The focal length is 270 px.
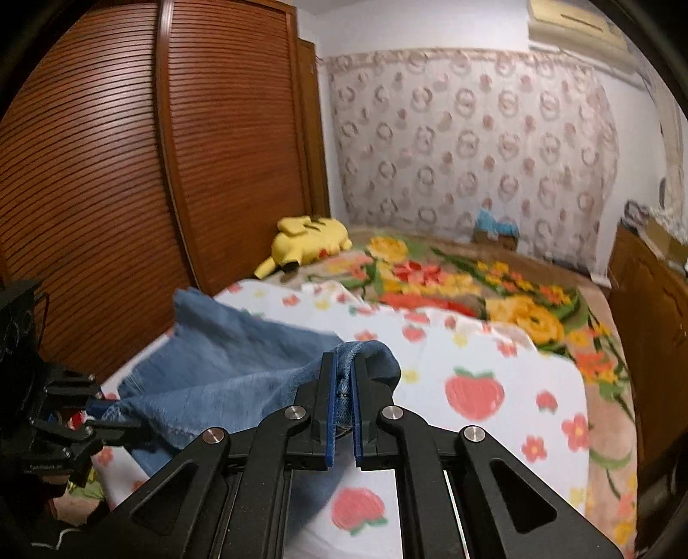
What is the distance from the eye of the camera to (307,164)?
1.245m

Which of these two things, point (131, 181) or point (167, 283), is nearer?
point (131, 181)

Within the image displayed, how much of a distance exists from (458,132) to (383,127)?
0.561 m

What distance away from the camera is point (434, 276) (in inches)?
45.44

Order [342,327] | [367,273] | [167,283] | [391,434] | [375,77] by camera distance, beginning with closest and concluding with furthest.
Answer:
[391,434] → [342,327] → [167,283] → [367,273] → [375,77]

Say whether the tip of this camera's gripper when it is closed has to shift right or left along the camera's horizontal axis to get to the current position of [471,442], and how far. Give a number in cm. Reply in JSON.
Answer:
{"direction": "right", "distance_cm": 3.7}

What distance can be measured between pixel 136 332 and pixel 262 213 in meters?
0.679

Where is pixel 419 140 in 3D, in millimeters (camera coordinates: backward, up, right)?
(-1727, 1116, 569)

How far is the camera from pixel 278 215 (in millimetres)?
1175

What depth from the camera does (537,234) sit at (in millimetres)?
1595

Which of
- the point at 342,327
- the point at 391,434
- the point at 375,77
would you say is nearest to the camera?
the point at 391,434

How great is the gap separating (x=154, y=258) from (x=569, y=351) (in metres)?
1.389

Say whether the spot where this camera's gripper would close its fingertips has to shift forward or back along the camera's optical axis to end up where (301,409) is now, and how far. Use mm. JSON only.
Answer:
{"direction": "back", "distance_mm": 45}

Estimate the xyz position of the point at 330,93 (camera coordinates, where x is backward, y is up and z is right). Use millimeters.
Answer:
(-1791, 1613, -83)

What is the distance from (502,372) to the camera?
1.272ft

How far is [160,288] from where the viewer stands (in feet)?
2.518

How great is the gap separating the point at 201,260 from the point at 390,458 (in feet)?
3.159

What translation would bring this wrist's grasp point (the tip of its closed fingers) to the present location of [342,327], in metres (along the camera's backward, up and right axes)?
(-0.399, -0.024, 0.001)

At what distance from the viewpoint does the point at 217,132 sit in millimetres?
783

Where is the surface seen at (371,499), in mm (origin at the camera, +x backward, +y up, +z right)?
(-255, -232, 35)

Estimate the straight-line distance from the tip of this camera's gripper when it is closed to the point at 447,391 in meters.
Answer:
0.312

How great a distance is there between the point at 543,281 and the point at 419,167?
48.62 inches

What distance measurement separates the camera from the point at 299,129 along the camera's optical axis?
113.7 cm

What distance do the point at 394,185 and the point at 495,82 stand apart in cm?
116.2

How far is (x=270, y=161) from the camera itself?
3.433 feet

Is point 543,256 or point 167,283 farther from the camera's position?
point 543,256

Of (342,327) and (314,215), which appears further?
(314,215)
